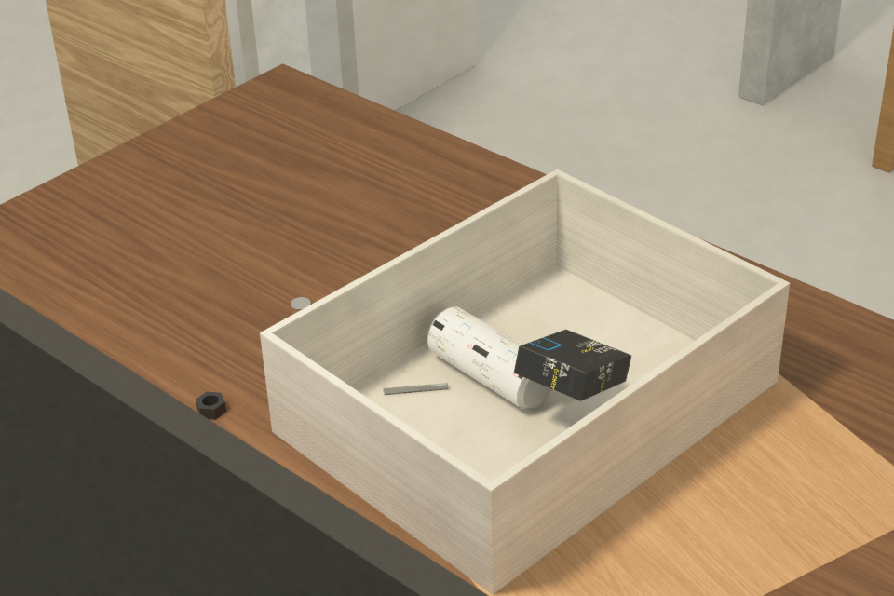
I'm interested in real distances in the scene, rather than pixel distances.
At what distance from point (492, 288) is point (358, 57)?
1613 mm

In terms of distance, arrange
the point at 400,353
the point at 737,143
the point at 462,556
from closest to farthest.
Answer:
1. the point at 462,556
2. the point at 400,353
3. the point at 737,143

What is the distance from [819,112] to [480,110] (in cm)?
72.0

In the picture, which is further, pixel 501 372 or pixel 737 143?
pixel 737 143

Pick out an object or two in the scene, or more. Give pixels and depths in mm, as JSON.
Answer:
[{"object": "nut", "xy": [211, 405], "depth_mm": 1491}, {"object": "box", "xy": [572, 364], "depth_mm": 1392}]

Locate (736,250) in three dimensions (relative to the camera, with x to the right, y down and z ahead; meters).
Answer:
(0.536, -0.087, 2.836)

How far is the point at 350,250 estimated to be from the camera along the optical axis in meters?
1.728

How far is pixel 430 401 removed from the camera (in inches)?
59.11

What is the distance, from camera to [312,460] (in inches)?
56.64

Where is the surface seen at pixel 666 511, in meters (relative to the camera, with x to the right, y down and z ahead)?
(0.197, 0.192, 1.373)

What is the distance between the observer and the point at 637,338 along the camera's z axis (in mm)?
1574

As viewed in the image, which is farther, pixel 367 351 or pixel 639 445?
pixel 367 351

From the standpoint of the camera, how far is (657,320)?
159.8cm

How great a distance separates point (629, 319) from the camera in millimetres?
1600

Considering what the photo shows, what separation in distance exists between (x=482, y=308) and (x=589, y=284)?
0.402ft

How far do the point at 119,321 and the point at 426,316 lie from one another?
13.19 inches

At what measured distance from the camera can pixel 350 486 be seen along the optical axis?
1.404 metres

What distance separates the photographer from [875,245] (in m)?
2.838
